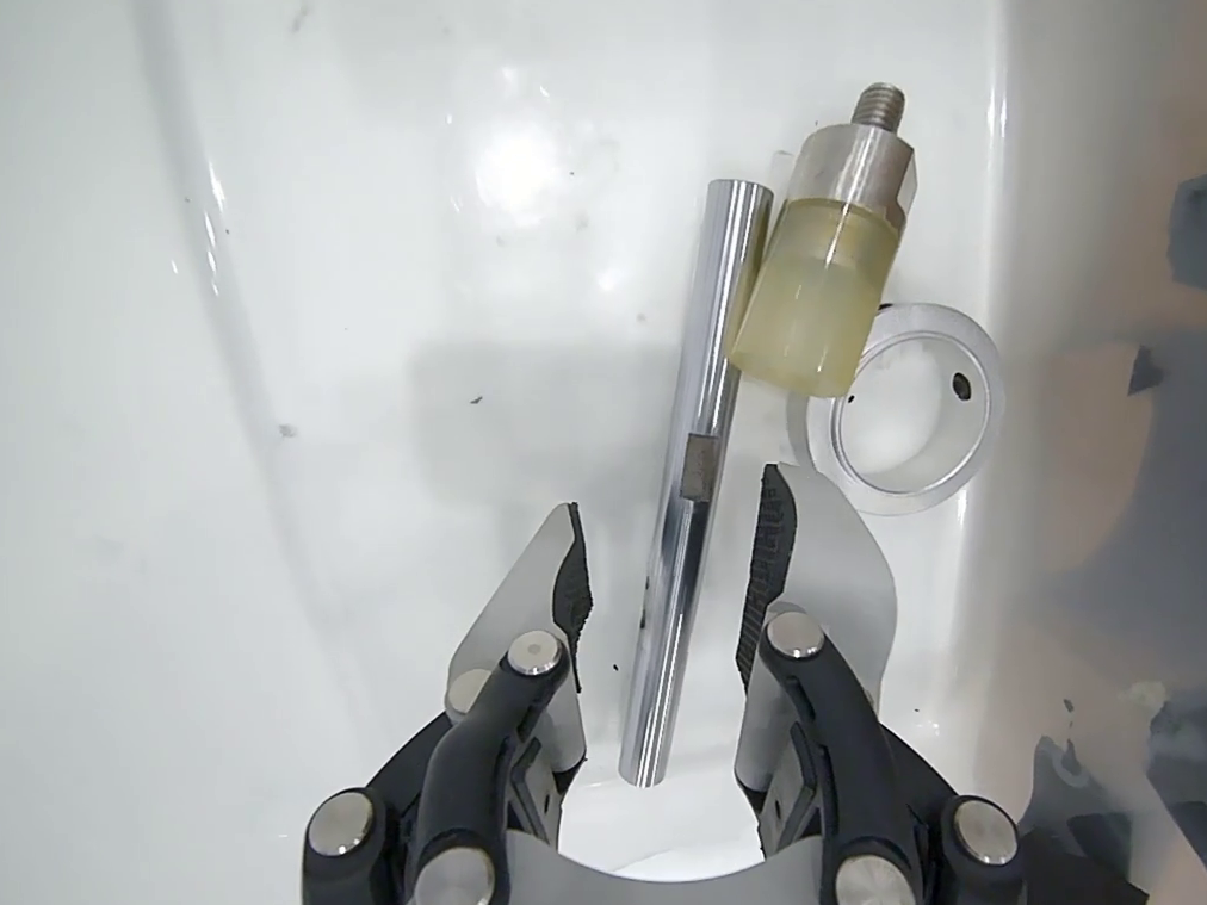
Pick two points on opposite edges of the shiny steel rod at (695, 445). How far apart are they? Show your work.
True size: about 16.2 cm
Endpoints: (636, 785), (742, 180)
Apparent size = sqrt((742 - 636)^2 + (785 - 180)^2) = 614 px
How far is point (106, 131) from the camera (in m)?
0.107
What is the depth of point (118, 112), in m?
0.106
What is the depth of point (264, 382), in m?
0.126
